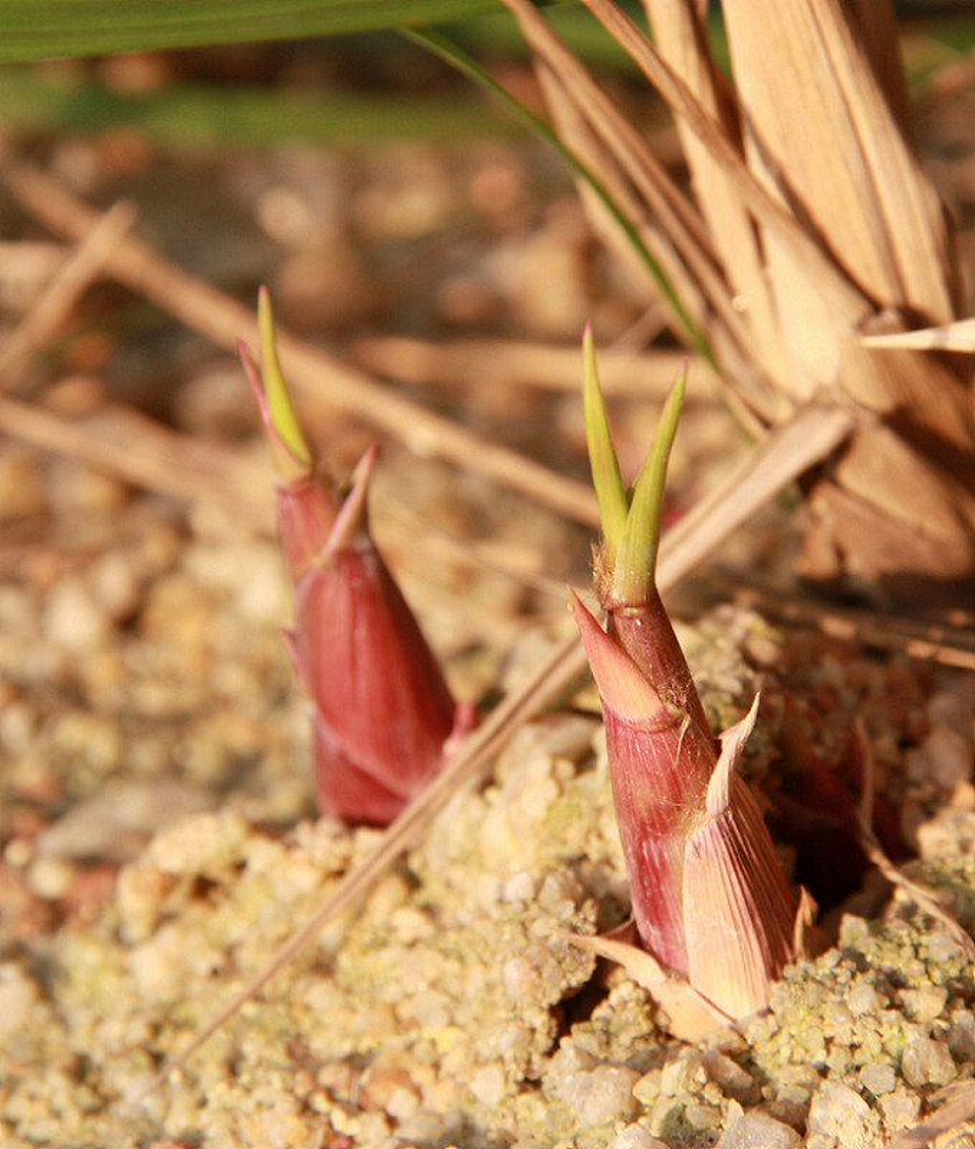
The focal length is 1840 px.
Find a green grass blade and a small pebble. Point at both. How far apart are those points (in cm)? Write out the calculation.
Green grass blade: pixel (576, 167), depth ≈ 19.8 cm
Small pebble: pixel (600, 1095), depth ≈ 16.6 cm
Difference across the image ≈ 9.1 cm
Depth difference = 19.8 - 16.6 = 3.2 cm
Distance = sqrt(difference across the image^2 + depth difference^2) = sqrt(9.1^2 + 3.2^2) = 9.6 cm
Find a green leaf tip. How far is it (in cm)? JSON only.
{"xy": [646, 510], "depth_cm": 14.8}
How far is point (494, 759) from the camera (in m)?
0.196
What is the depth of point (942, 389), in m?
0.196
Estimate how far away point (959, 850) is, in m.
0.181
